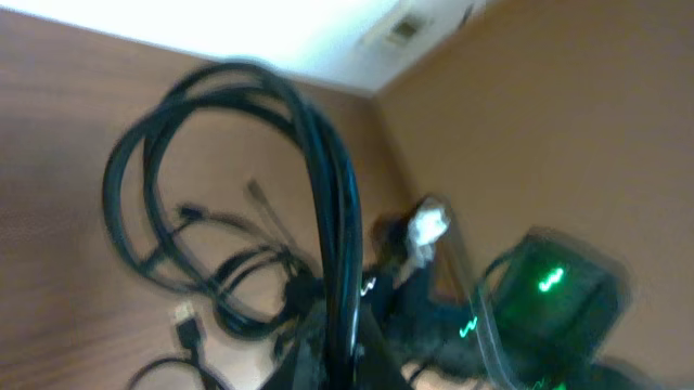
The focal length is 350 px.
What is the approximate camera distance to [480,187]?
2.811 ft

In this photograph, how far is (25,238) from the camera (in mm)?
334

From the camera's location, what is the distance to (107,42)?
48.1cm

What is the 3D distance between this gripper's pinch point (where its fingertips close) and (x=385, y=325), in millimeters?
159

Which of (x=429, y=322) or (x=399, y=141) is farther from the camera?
(x=399, y=141)

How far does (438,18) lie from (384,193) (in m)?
0.410

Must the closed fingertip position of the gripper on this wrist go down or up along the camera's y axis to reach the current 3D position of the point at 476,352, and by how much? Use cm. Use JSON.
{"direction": "down", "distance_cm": 7.8}

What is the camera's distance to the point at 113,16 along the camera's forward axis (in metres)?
0.468

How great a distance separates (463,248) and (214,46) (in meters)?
0.715

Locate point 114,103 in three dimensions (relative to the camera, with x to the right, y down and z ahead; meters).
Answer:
(-0.302, -0.120, 0.452)

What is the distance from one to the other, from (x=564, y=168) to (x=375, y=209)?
41.5 cm

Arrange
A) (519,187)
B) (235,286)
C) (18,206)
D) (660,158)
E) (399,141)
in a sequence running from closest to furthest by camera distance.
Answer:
(18,206) < (235,286) < (660,158) < (519,187) < (399,141)

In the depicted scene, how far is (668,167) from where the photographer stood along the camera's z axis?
65.2 cm

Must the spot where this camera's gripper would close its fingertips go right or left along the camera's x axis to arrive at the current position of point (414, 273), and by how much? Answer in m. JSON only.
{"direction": "right", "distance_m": 0.051}

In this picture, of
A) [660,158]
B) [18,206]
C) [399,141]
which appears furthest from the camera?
[399,141]

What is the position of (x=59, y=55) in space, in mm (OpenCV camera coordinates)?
(-353, -172, 426)

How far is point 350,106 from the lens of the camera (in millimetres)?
877

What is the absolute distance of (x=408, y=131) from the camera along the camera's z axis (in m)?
0.959

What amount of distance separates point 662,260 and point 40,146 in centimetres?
99.5

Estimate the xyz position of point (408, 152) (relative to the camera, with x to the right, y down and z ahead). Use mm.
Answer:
(165, -119, 962)

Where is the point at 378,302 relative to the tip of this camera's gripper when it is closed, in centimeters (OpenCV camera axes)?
(2.4, 4.4, 16.0)

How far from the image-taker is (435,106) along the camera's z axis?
0.913m

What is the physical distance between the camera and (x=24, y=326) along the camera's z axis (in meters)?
0.310

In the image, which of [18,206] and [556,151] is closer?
[18,206]

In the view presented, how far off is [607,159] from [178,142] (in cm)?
79.3

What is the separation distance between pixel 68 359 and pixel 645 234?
0.915 meters

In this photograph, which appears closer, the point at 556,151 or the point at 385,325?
the point at 385,325
